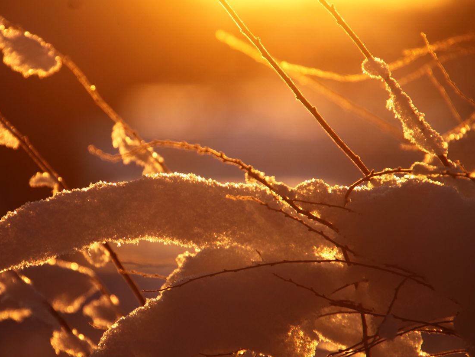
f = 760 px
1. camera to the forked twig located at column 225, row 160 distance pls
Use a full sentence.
Relative to the camera, the forked twig located at column 225, row 160 sits at a depth of 42.8 cm.
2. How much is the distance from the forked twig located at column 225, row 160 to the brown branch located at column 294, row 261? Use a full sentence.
Measured point to point, the forked twig located at column 225, row 160 and the brown branch located at column 294, row 261 are 8.5 cm apart.
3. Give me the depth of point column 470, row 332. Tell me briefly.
Point column 470, row 332 sits 36.3 cm from the camera.
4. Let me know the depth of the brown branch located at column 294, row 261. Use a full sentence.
The camera sees the brown branch located at column 294, row 261 at a depth of 36.8 cm.
